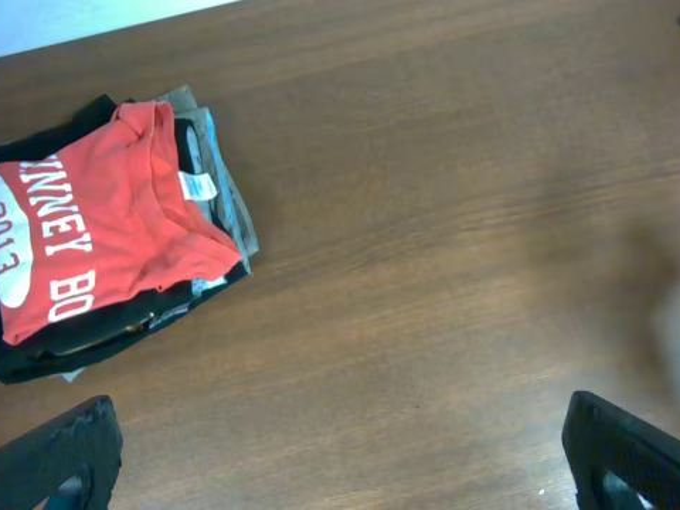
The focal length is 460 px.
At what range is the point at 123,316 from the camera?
45.5cm

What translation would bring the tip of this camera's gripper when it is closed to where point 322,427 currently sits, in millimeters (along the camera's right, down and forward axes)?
(-19, 146, 384)

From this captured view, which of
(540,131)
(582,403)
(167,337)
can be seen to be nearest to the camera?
(582,403)

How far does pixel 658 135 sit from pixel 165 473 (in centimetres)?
69.2

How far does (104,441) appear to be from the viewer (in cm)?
9.1

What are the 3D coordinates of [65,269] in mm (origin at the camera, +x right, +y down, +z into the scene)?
(-271, 15, 456)

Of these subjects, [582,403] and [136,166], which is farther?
[136,166]

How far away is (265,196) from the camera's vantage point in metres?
0.559

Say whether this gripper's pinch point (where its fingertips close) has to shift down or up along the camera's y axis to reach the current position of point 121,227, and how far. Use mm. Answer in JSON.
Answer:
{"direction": "up", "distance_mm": 62}

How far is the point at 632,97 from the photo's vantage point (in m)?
0.578

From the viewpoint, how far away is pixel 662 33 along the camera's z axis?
606 millimetres

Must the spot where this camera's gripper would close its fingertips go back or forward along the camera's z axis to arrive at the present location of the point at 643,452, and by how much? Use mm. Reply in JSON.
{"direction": "back", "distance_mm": 25}

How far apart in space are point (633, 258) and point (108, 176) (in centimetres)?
58.4

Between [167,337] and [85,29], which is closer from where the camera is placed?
[167,337]

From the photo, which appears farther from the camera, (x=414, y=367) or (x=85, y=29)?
(x=85, y=29)

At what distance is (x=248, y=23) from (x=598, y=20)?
0.479 m

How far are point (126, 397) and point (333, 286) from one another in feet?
0.831

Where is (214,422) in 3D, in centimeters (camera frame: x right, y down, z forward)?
(-13.2, 17.7, 48.5)

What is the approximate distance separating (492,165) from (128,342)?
1.494 feet

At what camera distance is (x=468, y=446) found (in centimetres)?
46.8

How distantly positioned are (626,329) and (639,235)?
0.371 ft

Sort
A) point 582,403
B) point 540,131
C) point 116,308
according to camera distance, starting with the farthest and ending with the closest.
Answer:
point 540,131
point 116,308
point 582,403

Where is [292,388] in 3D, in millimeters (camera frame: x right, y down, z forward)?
(-50, 143, 491)

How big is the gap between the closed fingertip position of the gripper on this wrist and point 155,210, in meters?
0.416

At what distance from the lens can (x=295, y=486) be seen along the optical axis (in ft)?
1.521

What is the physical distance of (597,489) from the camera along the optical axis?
8.4 cm

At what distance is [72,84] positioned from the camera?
2.029 ft
